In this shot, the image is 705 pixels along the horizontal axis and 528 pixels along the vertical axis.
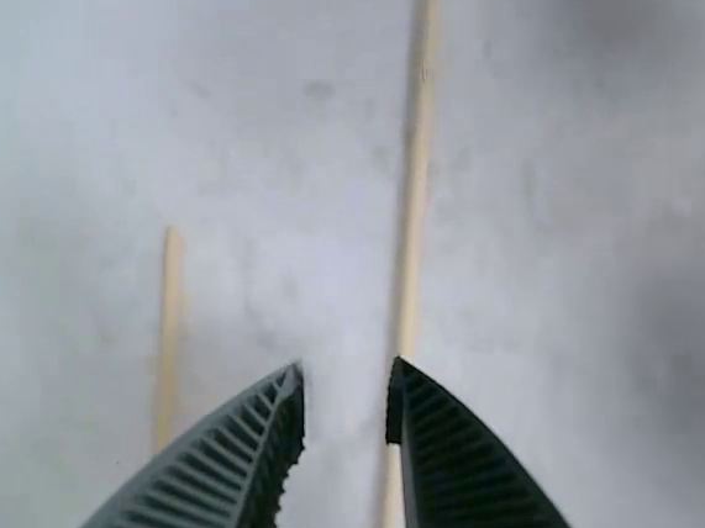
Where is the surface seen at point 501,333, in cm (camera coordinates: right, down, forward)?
(4.1, 1.9, 15.6)

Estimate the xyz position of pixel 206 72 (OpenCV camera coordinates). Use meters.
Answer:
(-0.045, -0.059, 0.170)

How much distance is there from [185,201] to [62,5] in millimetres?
78

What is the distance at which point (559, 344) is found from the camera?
0.154 metres

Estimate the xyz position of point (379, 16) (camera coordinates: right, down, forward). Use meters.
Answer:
(0.008, -0.072, 0.165)

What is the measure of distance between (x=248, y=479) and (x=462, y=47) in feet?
0.419

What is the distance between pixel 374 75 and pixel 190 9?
61 mm

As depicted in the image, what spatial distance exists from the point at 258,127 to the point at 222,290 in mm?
50

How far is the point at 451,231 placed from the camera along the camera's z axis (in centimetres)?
15.9

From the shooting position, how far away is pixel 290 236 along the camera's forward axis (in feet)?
0.541

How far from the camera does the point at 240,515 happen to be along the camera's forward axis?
0.284 ft

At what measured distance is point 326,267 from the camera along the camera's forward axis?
16.3cm

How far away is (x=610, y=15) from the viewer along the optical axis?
0.513 feet

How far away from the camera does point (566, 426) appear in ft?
0.501

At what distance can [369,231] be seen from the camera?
0.532ft

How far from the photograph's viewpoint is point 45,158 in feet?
0.575

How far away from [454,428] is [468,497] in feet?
0.058

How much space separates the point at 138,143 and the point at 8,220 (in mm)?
50
